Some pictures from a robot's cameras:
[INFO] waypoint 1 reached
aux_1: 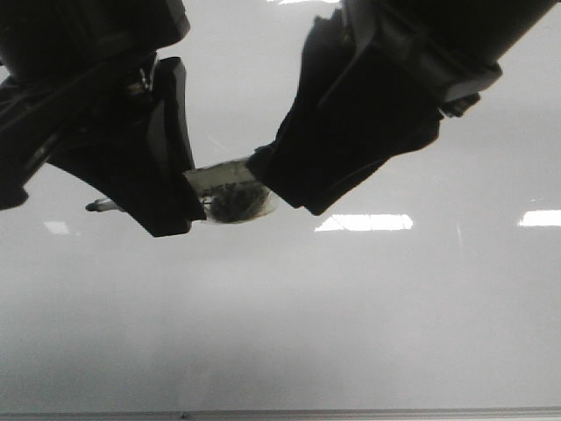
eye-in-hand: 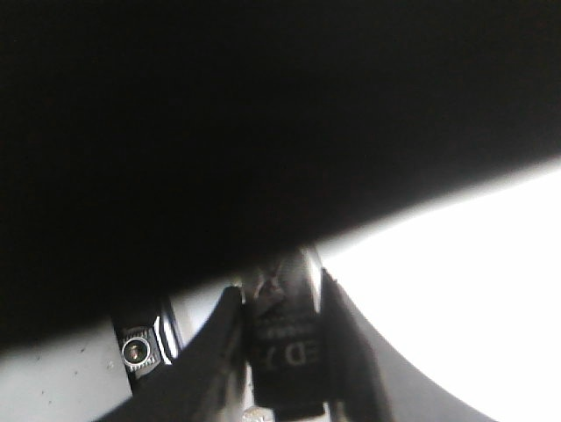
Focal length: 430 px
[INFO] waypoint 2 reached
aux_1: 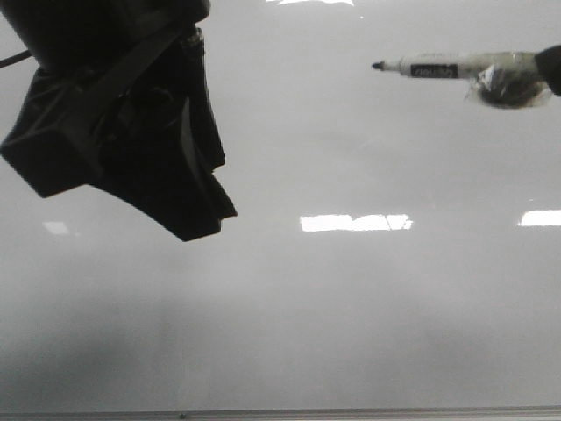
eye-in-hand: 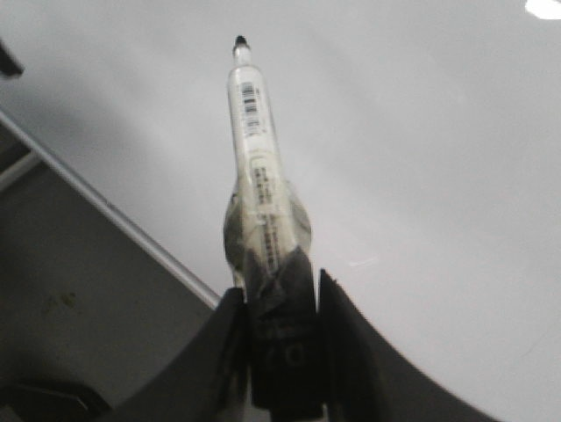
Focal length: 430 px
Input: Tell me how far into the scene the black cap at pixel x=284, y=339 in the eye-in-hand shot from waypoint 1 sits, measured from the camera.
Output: 0.107 m
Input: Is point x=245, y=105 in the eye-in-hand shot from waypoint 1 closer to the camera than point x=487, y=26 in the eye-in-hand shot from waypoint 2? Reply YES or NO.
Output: YES
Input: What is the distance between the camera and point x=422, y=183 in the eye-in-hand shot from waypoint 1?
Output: 0.205 m
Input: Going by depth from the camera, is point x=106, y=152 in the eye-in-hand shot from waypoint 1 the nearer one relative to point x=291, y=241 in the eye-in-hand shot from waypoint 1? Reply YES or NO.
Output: YES
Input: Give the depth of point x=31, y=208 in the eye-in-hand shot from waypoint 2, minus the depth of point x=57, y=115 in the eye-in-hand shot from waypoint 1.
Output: 0.972 m
